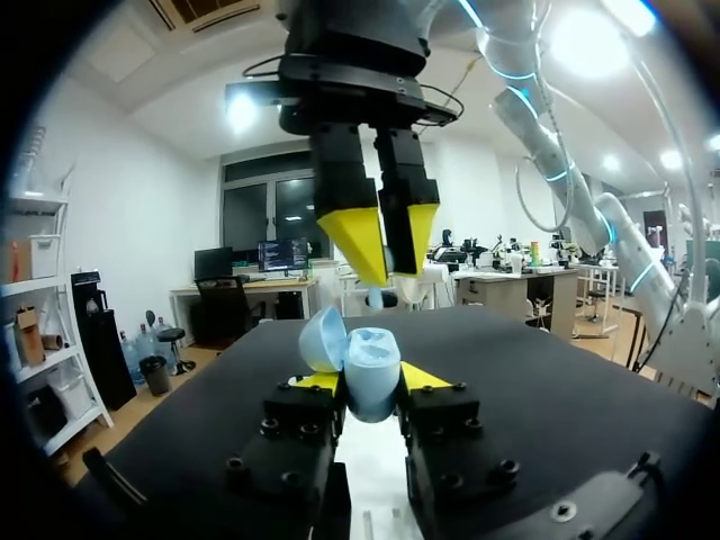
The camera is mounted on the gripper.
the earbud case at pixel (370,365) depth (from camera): 0.1m
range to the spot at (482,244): 2.8m
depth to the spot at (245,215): 2.8m
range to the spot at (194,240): 2.4m
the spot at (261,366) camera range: 0.4m
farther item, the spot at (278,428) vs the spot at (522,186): The spot at (522,186)
